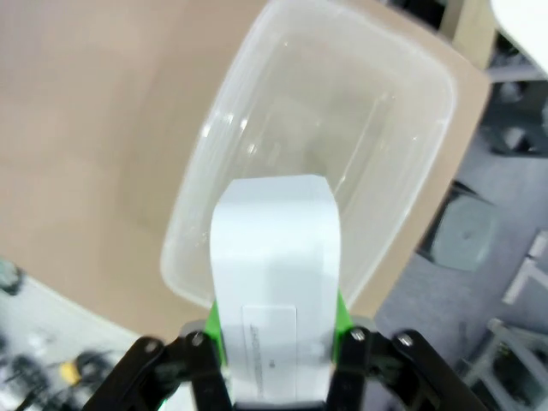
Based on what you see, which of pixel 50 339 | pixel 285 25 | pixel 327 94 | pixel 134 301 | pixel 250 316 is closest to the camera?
pixel 250 316

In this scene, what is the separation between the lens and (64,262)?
42.5cm

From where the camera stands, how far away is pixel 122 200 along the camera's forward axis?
1.295 feet

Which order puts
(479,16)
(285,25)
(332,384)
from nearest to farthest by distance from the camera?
(332,384) → (285,25) → (479,16)

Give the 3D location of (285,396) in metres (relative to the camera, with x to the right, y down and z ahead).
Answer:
(0.005, 0.084, 0.125)

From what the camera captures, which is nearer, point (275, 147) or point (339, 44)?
point (339, 44)

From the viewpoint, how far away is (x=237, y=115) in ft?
1.189

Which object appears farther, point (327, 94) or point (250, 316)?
point (327, 94)

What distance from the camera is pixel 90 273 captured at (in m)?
0.430

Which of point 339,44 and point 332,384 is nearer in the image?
point 332,384

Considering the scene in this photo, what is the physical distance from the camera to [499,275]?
1488mm

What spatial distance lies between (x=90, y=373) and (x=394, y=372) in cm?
84.8

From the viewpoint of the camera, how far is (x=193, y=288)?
328mm

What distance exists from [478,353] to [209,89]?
2176 mm

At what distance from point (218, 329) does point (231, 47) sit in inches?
13.08

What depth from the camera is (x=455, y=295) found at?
1521 millimetres

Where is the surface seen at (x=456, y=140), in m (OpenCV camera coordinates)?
(0.251, -0.098, 0.373)

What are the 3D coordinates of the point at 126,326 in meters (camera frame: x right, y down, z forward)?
(-0.249, 0.192, 0.460)

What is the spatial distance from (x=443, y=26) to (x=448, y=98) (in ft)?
3.487

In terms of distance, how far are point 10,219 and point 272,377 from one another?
53.9 cm

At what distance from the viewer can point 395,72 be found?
0.296 m

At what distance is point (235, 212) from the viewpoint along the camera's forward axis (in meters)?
0.105

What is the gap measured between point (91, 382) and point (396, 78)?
94.1 cm
